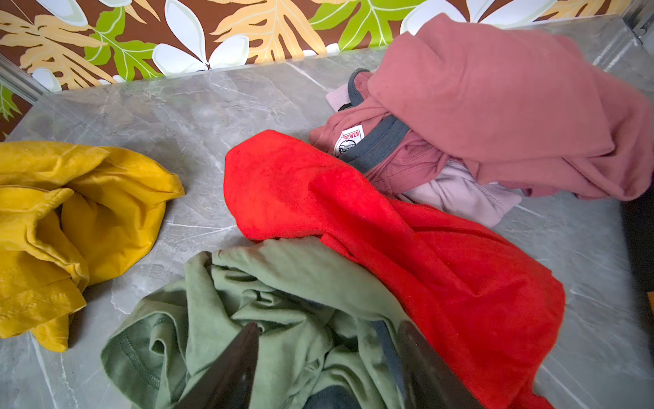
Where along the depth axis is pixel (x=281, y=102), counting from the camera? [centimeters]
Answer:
Maybe 37.6 cm.
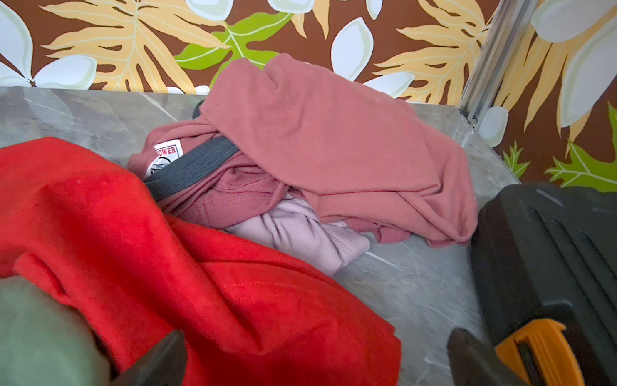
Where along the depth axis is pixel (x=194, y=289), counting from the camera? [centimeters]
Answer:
Maybe 13.4 cm.
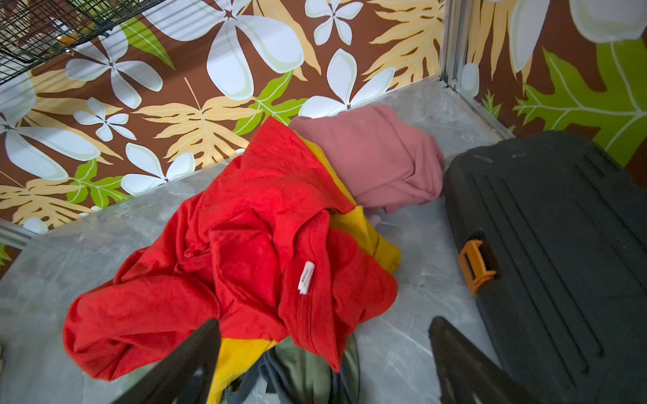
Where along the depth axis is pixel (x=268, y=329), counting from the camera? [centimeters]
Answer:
Maybe 21.8 cm.
